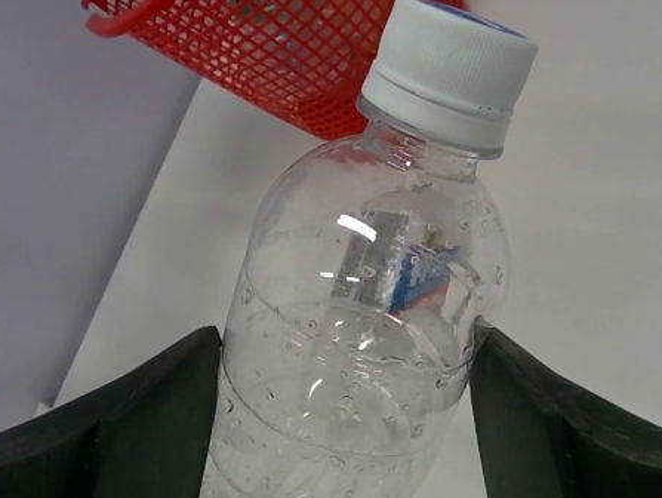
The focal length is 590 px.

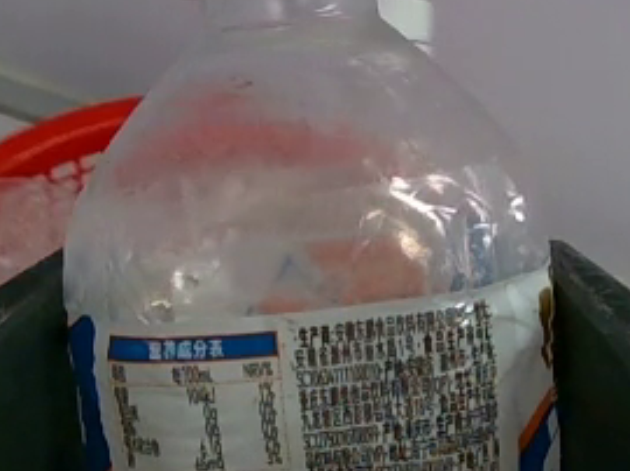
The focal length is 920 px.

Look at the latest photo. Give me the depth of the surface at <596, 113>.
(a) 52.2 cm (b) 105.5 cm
(a)
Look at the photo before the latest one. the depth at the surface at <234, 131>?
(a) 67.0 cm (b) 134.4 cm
(a)
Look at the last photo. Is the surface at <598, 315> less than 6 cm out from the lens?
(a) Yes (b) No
(b)
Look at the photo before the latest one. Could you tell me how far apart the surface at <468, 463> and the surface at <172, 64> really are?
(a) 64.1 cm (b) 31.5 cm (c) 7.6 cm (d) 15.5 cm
(a)
